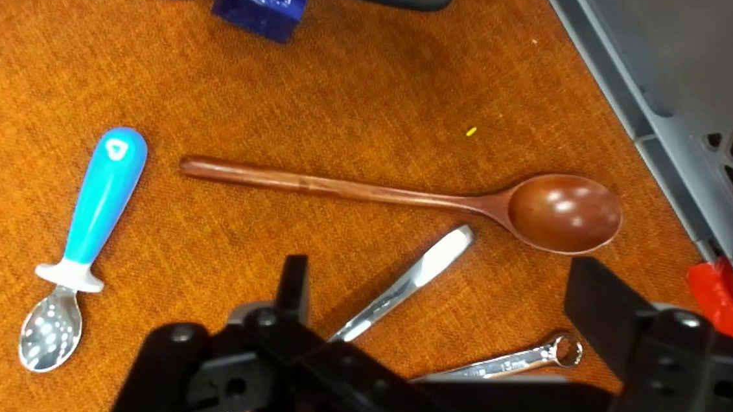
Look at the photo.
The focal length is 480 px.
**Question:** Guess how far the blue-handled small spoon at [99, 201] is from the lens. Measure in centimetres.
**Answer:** 22.7 centimetres.

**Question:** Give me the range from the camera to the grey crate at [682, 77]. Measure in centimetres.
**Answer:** 23.9 centimetres.

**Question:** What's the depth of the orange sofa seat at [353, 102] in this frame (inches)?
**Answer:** 10.2 inches.

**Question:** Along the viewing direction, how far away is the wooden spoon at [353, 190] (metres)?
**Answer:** 0.249 metres.

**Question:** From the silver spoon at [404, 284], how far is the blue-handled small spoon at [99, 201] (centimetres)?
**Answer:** 15.8 centimetres.

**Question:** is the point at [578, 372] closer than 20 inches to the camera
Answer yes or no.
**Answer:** Yes.

